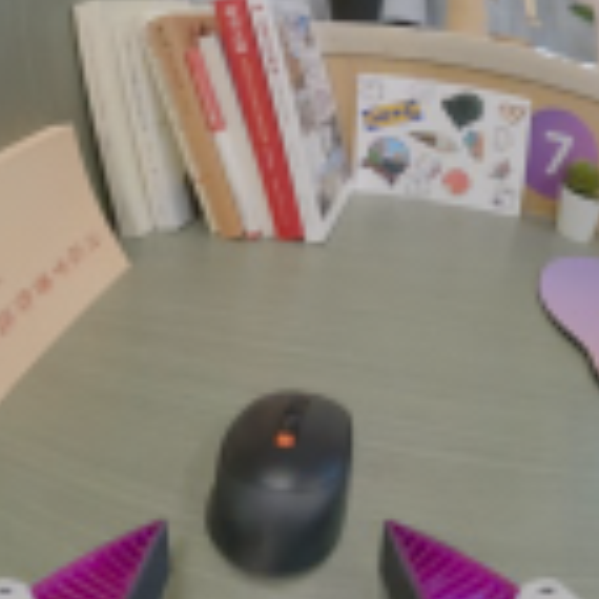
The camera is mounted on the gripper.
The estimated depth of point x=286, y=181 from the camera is 41.3 centimetres.
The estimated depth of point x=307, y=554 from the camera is 17.9 centimetres.
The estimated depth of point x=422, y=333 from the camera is 33.1 centimetres.
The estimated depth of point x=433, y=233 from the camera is 46.8 centimetres.
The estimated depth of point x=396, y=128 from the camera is 51.7 centimetres.
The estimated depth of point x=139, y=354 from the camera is 31.3 centimetres.
